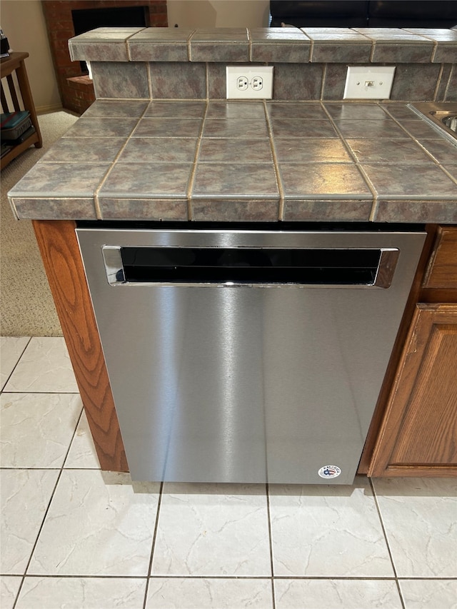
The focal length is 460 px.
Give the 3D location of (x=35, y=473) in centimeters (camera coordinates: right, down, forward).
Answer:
(-58, 51, 138)

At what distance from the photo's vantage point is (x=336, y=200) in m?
0.77

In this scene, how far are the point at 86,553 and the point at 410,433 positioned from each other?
0.89 m

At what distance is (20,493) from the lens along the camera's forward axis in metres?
1.32

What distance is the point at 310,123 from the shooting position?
1.10 metres

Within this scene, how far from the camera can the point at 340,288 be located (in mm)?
867

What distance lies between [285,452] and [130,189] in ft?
2.53

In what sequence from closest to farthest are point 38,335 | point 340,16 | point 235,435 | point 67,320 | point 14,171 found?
point 67,320 < point 235,435 < point 38,335 < point 14,171 < point 340,16

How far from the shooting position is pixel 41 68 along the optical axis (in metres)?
4.30

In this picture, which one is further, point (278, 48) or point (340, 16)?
point (340, 16)

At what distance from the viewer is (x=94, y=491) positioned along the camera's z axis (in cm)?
133

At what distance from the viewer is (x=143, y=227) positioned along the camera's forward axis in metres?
0.82

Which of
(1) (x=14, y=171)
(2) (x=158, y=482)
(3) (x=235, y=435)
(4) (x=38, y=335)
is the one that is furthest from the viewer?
(1) (x=14, y=171)

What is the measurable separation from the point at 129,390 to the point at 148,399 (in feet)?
0.16

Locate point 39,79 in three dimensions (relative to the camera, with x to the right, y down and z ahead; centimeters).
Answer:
(-179, -214, 433)

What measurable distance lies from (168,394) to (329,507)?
62 centimetres

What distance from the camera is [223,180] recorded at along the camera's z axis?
0.83 meters

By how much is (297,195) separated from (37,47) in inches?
177

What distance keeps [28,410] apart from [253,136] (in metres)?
1.19

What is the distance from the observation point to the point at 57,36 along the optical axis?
4211 mm

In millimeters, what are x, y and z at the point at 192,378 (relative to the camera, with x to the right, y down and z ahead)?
(-81, 166, 1021)

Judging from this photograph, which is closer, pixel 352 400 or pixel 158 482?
pixel 352 400
